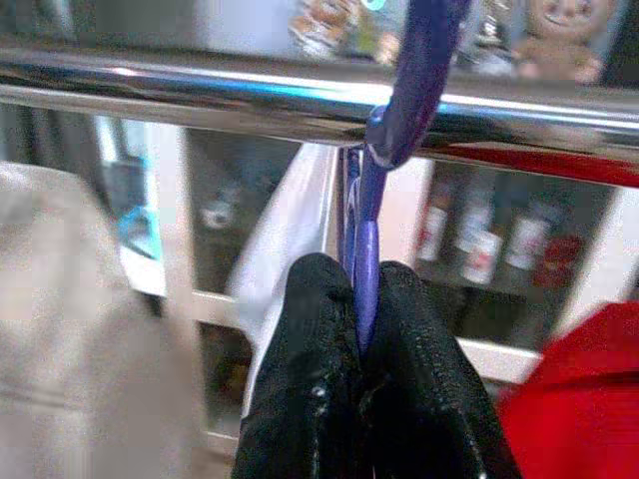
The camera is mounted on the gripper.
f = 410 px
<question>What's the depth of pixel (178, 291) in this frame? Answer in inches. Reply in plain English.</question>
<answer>In this image, the depth of pixel (178, 291) is roughly 28.3 in.</answer>
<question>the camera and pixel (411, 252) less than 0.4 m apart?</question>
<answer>no</answer>
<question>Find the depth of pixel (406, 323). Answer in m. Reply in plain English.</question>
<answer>Looking through the camera, pixel (406, 323) is about 0.068 m away.</answer>
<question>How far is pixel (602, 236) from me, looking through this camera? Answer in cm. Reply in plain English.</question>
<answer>The depth of pixel (602, 236) is 55.1 cm.</answer>
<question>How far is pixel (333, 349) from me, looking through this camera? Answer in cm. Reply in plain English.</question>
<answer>Pixel (333, 349) is at a depth of 6.2 cm.</answer>
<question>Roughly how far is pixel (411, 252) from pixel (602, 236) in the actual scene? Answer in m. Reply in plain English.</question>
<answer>Taking depth into account, pixel (411, 252) and pixel (602, 236) are 0.262 m apart.</answer>
